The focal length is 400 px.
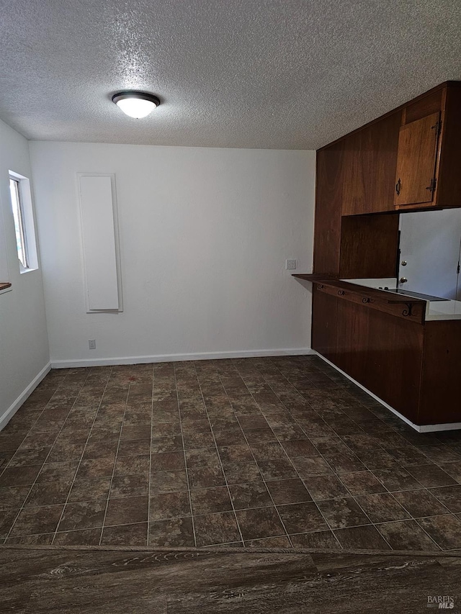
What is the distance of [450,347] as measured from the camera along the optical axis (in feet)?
9.48

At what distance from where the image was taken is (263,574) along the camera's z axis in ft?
5.79

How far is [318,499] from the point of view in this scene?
227 centimetres

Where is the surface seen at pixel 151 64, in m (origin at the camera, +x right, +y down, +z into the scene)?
(-0.44, -1.37, 2.24)

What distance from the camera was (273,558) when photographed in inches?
73.0

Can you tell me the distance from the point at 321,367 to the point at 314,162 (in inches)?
94.6

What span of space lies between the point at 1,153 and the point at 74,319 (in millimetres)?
1851

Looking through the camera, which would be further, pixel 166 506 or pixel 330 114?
pixel 330 114

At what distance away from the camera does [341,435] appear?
300cm

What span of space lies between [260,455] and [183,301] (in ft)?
7.72

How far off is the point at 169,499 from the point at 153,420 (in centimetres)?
105

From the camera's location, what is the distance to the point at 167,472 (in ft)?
8.36

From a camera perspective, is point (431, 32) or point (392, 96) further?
point (392, 96)

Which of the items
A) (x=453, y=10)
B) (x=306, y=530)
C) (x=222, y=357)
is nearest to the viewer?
(x=453, y=10)

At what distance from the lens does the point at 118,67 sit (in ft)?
7.47

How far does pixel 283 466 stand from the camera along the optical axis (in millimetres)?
2596

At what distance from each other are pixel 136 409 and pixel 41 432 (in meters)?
0.76

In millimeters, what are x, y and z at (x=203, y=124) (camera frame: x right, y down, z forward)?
(-239, -1615, 3521)

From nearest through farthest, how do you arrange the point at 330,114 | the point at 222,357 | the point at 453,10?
the point at 453,10, the point at 330,114, the point at 222,357

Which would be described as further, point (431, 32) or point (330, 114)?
point (330, 114)

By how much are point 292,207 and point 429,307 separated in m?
2.30

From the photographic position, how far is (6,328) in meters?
3.26

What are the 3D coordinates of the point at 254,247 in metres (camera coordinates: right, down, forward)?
(0.29, -0.70, 4.73)
